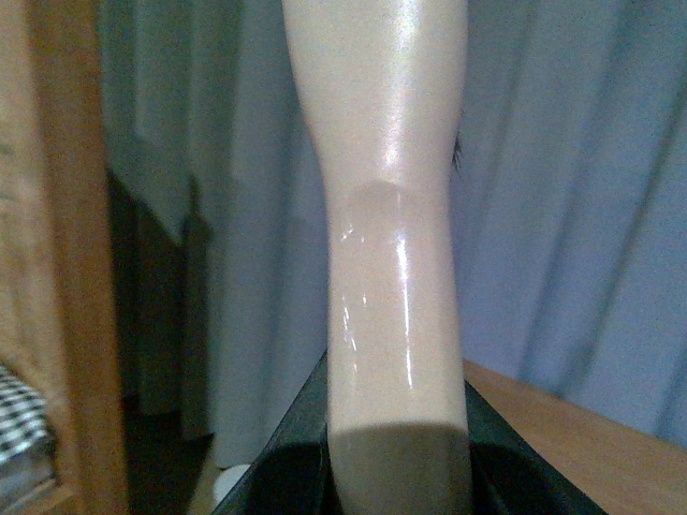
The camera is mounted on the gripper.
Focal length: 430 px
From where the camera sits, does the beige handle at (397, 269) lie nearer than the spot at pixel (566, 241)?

Yes.

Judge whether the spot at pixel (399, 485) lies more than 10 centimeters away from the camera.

No.

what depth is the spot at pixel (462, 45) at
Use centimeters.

8.6 centimeters.

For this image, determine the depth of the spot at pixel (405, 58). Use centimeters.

7.8 centimeters.

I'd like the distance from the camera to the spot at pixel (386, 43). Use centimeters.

7.9 centimeters.

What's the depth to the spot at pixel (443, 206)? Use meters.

0.077 meters.

